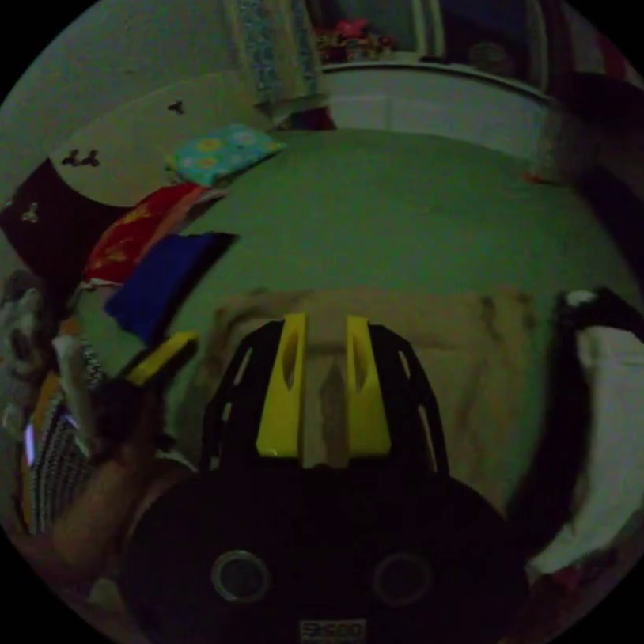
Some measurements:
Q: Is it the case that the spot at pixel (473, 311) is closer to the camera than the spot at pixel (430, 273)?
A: yes
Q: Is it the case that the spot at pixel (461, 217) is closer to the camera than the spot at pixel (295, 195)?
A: yes
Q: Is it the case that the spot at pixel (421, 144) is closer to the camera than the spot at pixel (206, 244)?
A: no
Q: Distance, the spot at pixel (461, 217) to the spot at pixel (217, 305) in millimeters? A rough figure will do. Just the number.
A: 692
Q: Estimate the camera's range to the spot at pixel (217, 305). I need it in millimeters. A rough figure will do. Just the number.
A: 482
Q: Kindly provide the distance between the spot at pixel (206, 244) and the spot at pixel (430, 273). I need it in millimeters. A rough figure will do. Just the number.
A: 567
